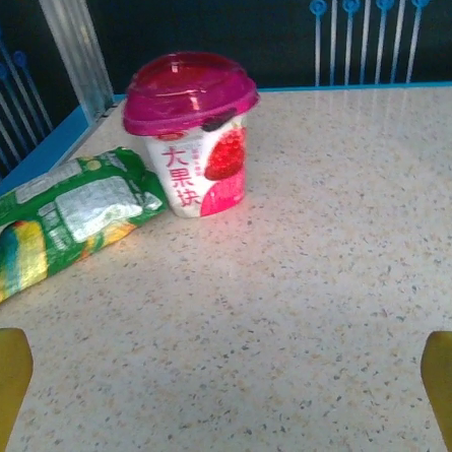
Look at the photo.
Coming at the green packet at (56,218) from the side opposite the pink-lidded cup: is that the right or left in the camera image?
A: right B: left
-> B
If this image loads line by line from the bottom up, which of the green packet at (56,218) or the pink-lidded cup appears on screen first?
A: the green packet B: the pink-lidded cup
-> A
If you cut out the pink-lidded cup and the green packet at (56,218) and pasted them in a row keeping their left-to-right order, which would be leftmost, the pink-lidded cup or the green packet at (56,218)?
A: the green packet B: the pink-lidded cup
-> A
